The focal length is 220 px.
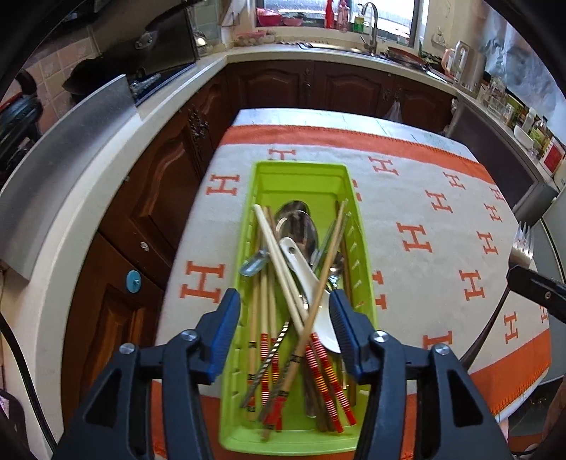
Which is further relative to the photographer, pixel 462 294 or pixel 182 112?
pixel 182 112

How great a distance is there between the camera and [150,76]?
1.470 feet

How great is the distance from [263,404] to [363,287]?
0.459 feet

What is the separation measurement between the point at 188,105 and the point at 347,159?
1.348 ft

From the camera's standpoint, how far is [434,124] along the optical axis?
31.81 inches

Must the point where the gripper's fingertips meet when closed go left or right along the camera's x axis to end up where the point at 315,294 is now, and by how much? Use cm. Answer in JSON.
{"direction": "right", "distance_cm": 3.1}

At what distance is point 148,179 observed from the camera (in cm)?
33.2

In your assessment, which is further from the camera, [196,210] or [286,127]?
[286,127]

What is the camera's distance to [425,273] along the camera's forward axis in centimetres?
22.5

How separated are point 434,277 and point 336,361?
0.162 m

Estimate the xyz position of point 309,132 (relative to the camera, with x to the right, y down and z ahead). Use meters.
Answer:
(0.053, -0.209, 0.387)

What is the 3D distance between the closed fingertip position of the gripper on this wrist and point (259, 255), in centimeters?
7.8

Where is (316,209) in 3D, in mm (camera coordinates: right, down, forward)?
(44, -39, 275)

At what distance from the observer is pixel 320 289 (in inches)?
7.65

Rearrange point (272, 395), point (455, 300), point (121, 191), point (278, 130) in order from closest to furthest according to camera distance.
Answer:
1. point (272, 395)
2. point (455, 300)
3. point (121, 191)
4. point (278, 130)

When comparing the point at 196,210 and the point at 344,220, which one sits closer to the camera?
the point at 344,220

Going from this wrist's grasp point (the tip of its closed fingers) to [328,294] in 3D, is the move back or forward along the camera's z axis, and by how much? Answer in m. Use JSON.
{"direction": "forward", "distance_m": 0.067}

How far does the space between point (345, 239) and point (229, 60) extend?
2.829 ft

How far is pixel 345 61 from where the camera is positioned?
0.630 metres

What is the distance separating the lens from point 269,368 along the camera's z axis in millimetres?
170

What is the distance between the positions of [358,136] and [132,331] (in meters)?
0.555

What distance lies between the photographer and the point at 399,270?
0.229 meters

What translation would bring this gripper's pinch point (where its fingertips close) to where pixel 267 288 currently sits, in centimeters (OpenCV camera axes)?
(-1.4, 1.4, 8.4)

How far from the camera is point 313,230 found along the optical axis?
22.4 centimetres

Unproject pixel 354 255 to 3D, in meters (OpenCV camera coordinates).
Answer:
(0.074, 0.016, 0.213)

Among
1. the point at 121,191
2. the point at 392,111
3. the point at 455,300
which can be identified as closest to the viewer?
the point at 455,300

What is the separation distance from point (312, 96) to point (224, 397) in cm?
100.2
